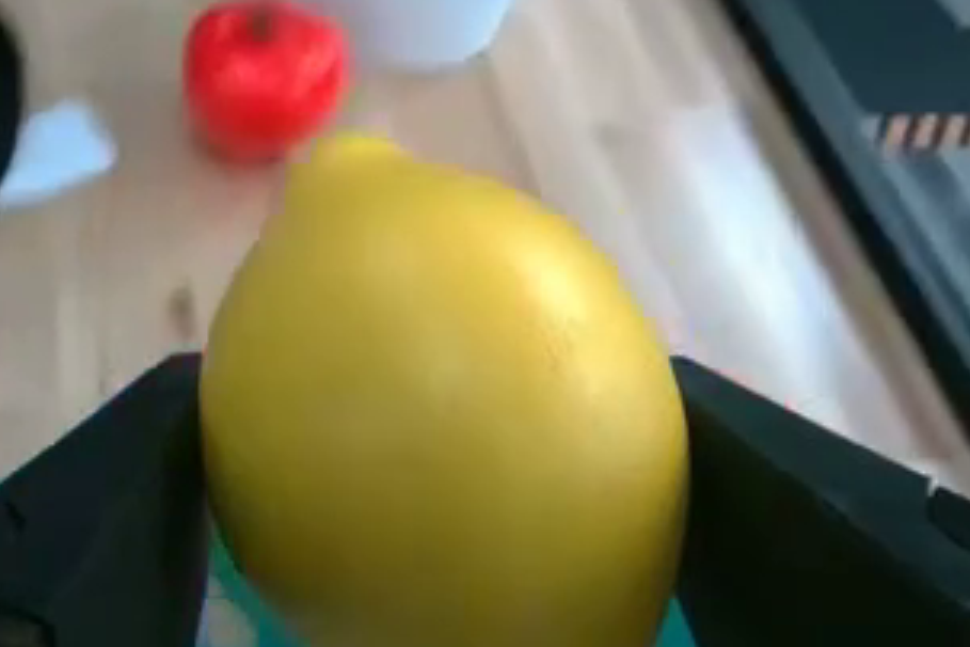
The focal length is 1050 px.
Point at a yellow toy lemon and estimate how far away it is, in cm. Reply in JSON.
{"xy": [436, 382], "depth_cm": 8.1}
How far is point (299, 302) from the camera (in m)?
0.09
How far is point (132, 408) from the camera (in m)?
0.09
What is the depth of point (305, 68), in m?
0.35
